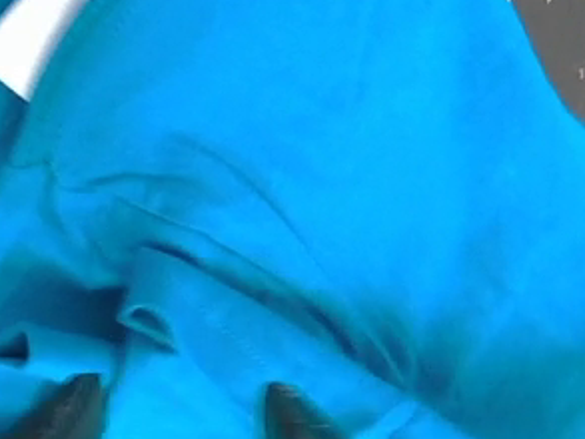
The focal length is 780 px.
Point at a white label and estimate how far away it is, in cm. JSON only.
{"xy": [22, 38], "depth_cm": 16.2}
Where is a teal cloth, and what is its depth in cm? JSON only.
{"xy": [294, 160], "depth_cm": 20.7}
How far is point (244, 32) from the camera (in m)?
0.184
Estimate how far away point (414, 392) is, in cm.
26.1
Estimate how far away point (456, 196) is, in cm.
23.0
